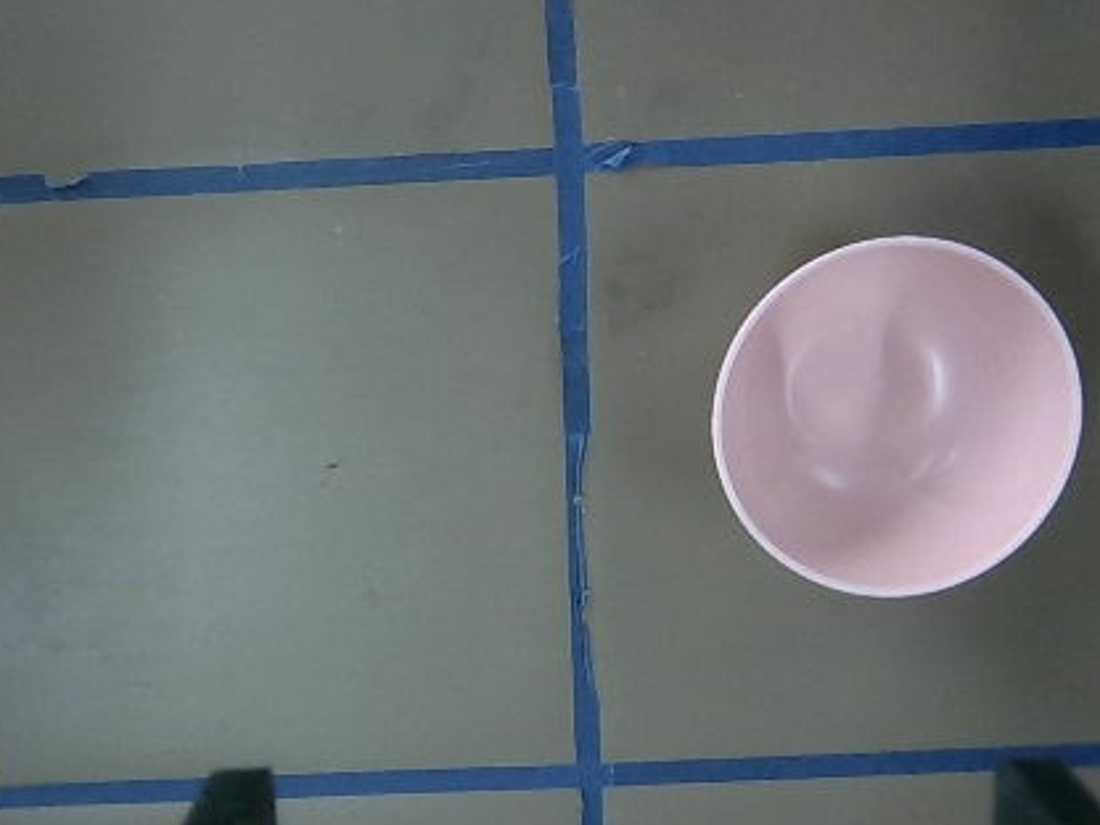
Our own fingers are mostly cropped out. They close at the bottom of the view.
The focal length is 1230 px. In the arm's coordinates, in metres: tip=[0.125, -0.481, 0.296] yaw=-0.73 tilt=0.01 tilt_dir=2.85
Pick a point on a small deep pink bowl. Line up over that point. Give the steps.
Small deep pink bowl: at (897, 397)
Where the gripper would land: (583, 425)
Offset right in the image ≈ 0.114 m
Offset up in the image ≈ 0.009 m
Image right, in the arm's axes = (cos(yaw), sin(yaw)) = (cos(-0.73), sin(-0.73)) = (0.745, -0.667)
Image up, in the arm's axes = (-sin(yaw), cos(yaw)) = (0.667, 0.745)
Move = offset right · image right + offset up · image up = 0.114 · (0.745, -0.667) + 0.009 · (0.667, 0.745) = (0.091, -0.069) m
New position = tip + move = (0.125, -0.481) + (0.091, -0.069) = (0.216, -0.550) m
Distance to move = √(0.091² + (-0.069)²) = 0.114 m
Lined up to begin with (within 0.02 m)? 0.114 ≥ 0.02, so no
